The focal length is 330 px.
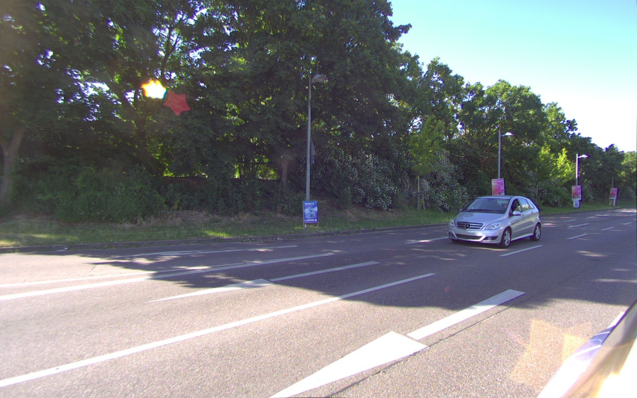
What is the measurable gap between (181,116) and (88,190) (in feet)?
14.0

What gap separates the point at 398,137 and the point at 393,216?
838 cm

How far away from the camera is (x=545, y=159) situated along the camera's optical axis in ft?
118

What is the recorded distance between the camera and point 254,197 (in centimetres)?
1560

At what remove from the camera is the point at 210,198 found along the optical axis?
14.4 m

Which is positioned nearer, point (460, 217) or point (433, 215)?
point (460, 217)

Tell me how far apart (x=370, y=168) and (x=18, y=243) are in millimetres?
17301

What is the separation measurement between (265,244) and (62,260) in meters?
5.03

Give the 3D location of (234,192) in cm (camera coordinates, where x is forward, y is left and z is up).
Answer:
(1505, 365, 14)

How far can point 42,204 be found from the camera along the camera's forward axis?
11.3m

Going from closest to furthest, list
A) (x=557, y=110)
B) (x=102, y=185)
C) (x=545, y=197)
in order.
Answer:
1. (x=102, y=185)
2. (x=545, y=197)
3. (x=557, y=110)

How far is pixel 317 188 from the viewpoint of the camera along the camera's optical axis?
20264mm

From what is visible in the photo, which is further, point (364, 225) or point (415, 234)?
point (364, 225)

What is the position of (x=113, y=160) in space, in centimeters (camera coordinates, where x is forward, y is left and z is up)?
(1388, 844, 143)

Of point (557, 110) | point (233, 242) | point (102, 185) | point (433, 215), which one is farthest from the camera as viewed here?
point (557, 110)

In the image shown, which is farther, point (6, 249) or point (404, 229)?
point (404, 229)

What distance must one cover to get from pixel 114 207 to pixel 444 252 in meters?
11.1

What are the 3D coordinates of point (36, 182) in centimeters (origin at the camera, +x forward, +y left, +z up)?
(1214, 1023, 46)

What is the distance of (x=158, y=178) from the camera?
14803 millimetres

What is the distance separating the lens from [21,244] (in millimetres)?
8755

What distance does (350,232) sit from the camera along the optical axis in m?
13.7

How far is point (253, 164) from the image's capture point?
61.9 ft

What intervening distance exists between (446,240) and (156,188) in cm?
1192
